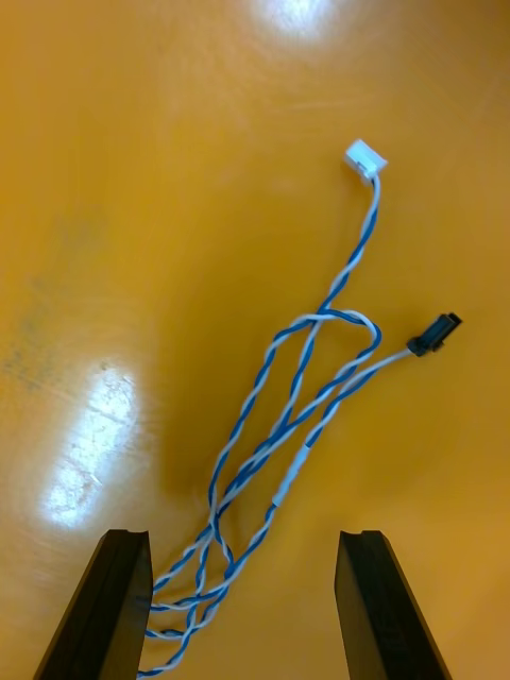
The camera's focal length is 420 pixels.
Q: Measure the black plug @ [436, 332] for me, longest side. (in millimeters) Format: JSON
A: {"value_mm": 14}
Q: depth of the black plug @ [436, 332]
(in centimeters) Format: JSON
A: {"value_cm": 9.5}
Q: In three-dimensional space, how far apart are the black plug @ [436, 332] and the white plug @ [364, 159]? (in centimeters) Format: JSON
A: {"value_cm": 4.2}
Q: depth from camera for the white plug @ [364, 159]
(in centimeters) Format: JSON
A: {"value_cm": 9.1}
